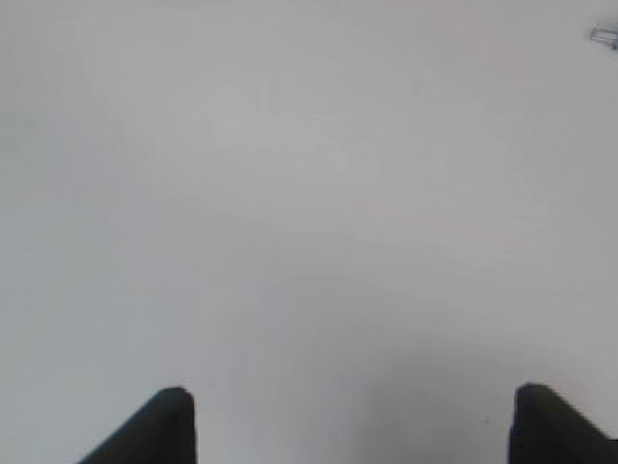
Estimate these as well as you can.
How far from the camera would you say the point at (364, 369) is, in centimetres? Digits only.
34.7

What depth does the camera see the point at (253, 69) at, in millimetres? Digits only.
341

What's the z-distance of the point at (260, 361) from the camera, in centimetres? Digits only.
34.9

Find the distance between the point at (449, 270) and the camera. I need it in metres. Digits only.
0.342

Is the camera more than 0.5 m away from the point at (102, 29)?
no

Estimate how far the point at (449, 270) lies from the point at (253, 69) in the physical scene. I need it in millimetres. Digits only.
135

